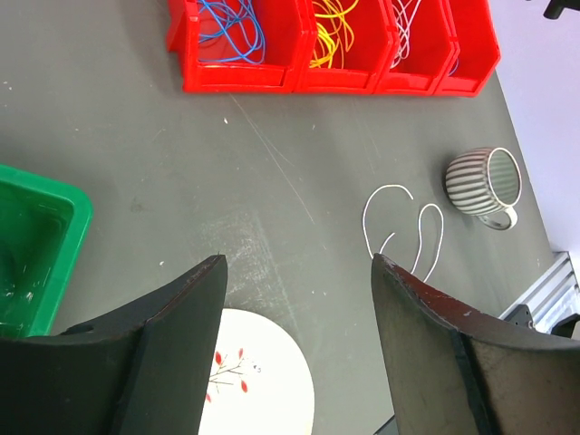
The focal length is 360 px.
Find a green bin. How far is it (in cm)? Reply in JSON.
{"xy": [45, 213], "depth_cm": 26.5}
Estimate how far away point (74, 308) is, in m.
0.284
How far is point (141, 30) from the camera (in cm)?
34.0
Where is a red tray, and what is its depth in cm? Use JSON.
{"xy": [286, 29], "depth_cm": 35.5}
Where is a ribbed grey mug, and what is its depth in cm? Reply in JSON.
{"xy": [484, 177], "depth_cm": 48.4}
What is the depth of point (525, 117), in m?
0.693
